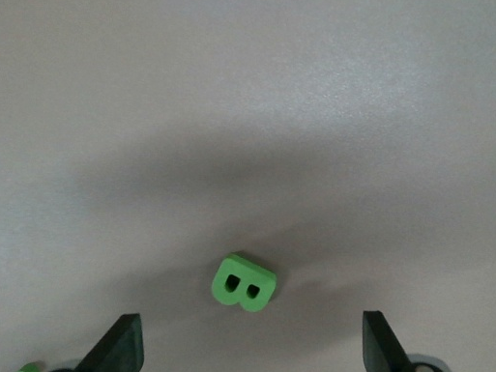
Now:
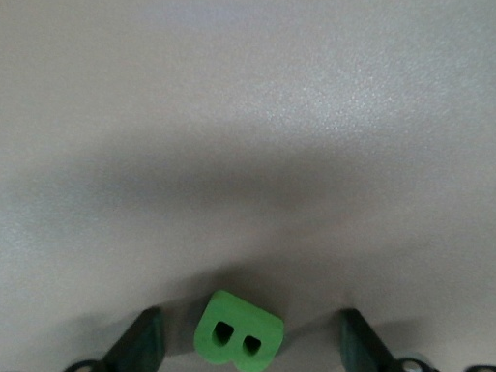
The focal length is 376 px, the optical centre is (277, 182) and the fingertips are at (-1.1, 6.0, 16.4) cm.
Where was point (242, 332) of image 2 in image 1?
[246, 282]
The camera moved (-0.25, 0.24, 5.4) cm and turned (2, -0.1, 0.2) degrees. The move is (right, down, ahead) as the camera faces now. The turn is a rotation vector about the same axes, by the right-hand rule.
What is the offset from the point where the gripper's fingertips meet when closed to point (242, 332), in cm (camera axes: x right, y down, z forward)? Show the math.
Match in image 1: (246, 282)
Lens distortion: small
Corrected for the turn = (246, 282) rotated by (-2, 0.1, -0.2) degrees = (247, 296)
Parallax in y = 296 − 332 = -36 px
Pixels from centre = 296 − 182 = 114 px
Depth = (focal length × move down − pixels from centre × move ahead) ÷ parallax = (376 × 0.24 − 114 × 5.4) ÷ (-36) = (90.24 − 615.6) ÷ (-36) = -525.36 ÷ (-36) = 14.6 cm
Right of the camera = (x − centre x) × depth ÷ focal length = (242 − 277) × 14.6 ÷ 376 = -1.4 cm
Down from the camera = (y − centre y) × depth ÷ focal length = (332 − 182) × 14.6 ÷ 376 = 5.8 cm
Offset = (right, down, depth) − fingertips = (-1.4, 5.8, 14.6) − (-1.1, 6.0, 16.4) = (-0.3, -0.2, -1.8) cm
If I closed now, would that point be between the fingertips? yes
